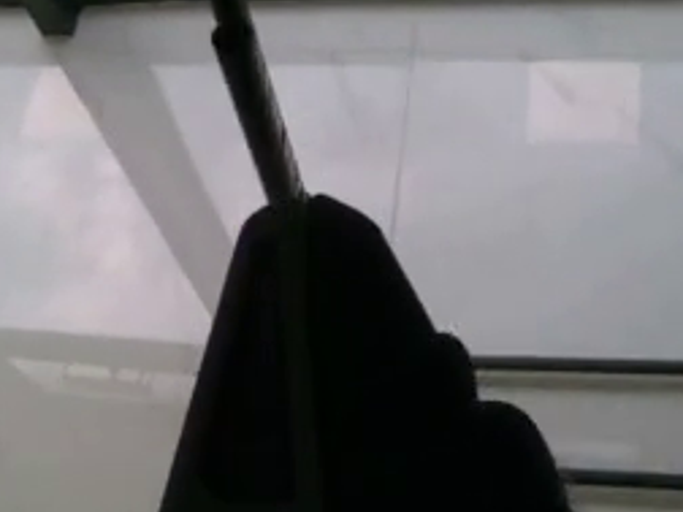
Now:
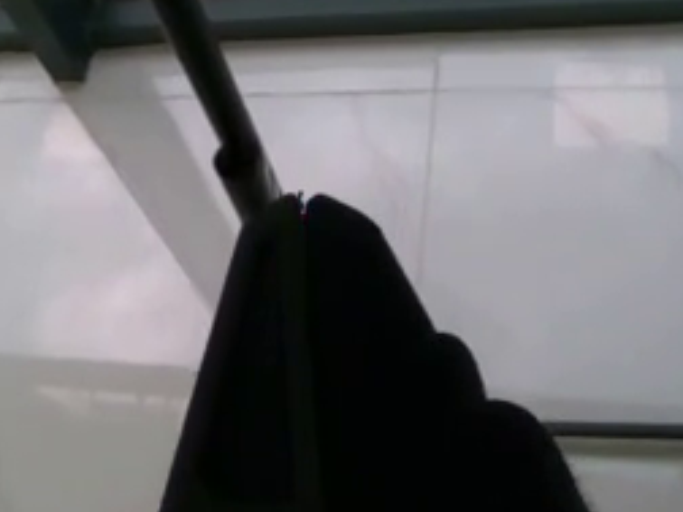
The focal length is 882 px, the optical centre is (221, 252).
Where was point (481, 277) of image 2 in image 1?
[452, 224]
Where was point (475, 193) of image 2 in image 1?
[448, 146]
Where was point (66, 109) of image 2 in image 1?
[54, 65]
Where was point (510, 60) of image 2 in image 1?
[485, 23]
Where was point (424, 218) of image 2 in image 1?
[399, 168]
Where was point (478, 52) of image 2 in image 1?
[454, 15]
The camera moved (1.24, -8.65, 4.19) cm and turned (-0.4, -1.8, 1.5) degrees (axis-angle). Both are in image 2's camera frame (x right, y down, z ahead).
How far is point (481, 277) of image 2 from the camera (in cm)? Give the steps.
Match in image 1: (452, 224)
Lens distortion: small
Corrected for the turn = (452, 224) rotated by (0.4, 1.8, -1.5) degrees = (481, 211)
Parallax in y = 211 - 277 = -66 px
Pixels from centre = 211 - 252 = -41 px
Depth = (focal length * move down - pixels from centre * move ahead) / parallax = (882 * (-8.65) - (-41) * 4.19) / (-66) = (-7629.3 - (-171.79)) / (-66) = -7457.51 / (-66) = 113.0 cm
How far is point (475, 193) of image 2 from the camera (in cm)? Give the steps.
Match in image 1: (448, 146)
Lens distortion: small
Corrected for the turn = (448, 146) rotated by (0.4, 1.8, -1.5) degrees = (475, 132)
Parallax in y = 132 - 193 = -61 px
Pixels from centre = 132 - 252 = -120 px
Depth = (focal length * move down - pixels from centre * move ahead) / parallax = (882 * (-8.65) - (-120) * 4.19) / (-61) = (-7629.3 - (-502.8)) / (-61) = -7126.5 / (-61) = 116.8 cm
